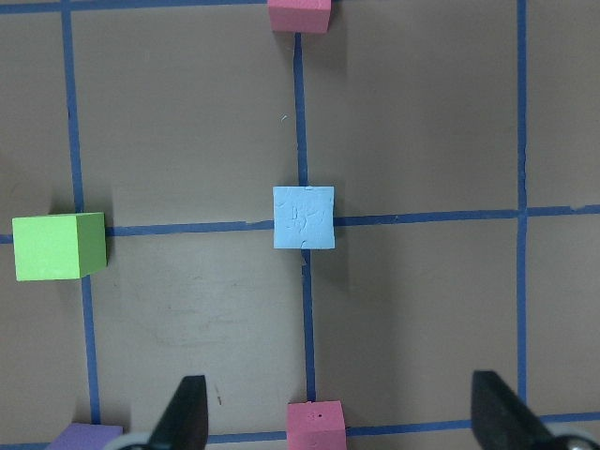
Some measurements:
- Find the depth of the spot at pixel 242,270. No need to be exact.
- About 48 cm
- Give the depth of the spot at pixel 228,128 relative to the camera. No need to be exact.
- About 46 cm
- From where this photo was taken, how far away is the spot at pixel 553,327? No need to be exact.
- About 49 cm
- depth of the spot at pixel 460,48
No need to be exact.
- About 46 cm
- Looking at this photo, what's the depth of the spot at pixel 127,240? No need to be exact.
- About 47 cm
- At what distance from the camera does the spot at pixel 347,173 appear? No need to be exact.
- About 47 cm
